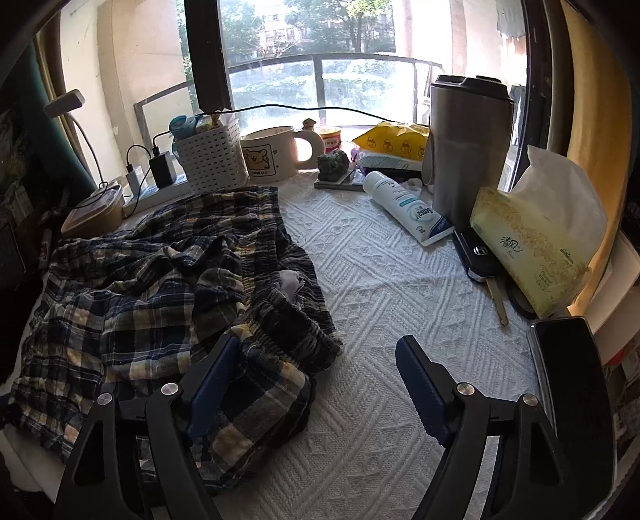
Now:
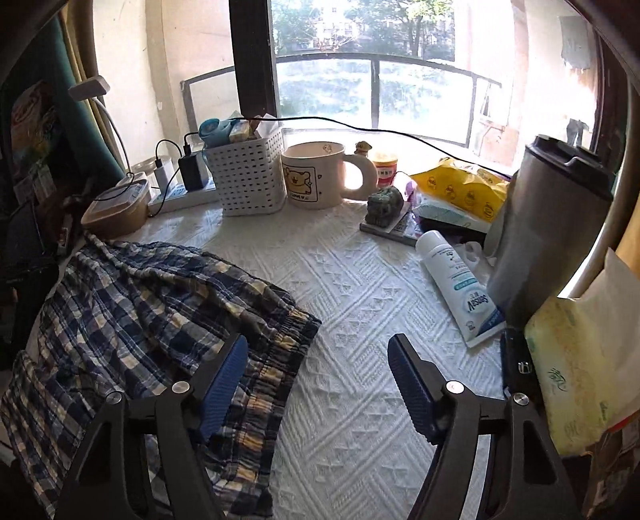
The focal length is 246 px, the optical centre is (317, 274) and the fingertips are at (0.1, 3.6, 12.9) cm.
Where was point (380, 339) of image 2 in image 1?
[344, 252]
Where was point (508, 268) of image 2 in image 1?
[443, 183]
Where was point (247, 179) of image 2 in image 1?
[213, 163]
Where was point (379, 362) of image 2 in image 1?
[346, 267]
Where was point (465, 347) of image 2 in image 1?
[421, 247]
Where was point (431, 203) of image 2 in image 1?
[371, 155]
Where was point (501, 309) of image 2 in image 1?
[446, 217]
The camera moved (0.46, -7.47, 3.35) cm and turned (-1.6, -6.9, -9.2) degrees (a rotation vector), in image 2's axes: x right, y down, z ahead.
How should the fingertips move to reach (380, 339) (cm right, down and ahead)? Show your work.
Match in image 1: (344, 252)
Lens distortion: small
Corrected for the turn = (344, 252) rotated by (1.6, 6.9, 9.2) degrees = (378, 252)
Shift in y = 252 - 339 = -87 px
Pixels from centre = 252 - 274 = -22 px
Depth = (focal length * move down - pixels from centre * move ahead) / shift = (246 * (-7.47) - (-22) * 3.35) / (-87) = (-1837.62 - (-73.7)) / (-87) = -1763.92 / (-87) = 20.3 cm
Right of the camera ≈ 5.4 cm
Down from the camera ≈ 5.7 cm
Offset = (right, down, depth) - fingertips = (5.4, 5.7, 20.3) - (0.1, 3.6, 12.9) = (5.3, 2.1, 7.4) cm
Would closing now pinch that exact spot? no
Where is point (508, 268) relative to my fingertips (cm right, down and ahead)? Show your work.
Match in image 1: (443, 183)
Lens distortion: too large to triangulate
Depth by eye ≈ 16.7 cm
Right of the camera ≈ 16.6 cm
Down from the camera ≈ -0.5 cm
Offset = (right, down, depth) - fingertips = (16.6, -0.5, 16.7) - (0.1, 3.6, 12.9) = (16.5, -4.1, 3.8) cm
Would closing now pinch that exact spot? no
